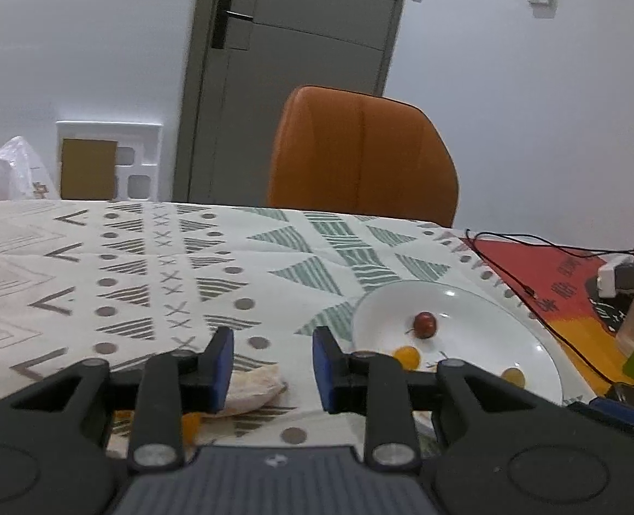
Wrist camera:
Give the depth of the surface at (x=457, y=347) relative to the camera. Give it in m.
about 0.378 m
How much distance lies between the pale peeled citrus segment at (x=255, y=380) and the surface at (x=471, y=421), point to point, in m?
about 0.230 m
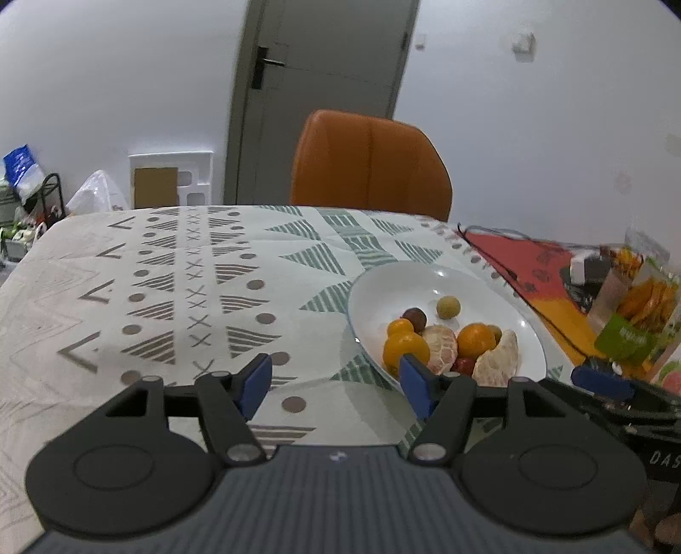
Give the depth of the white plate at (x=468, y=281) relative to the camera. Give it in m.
about 0.349 m
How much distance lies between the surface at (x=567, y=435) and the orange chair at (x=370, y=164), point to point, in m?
about 0.827 m
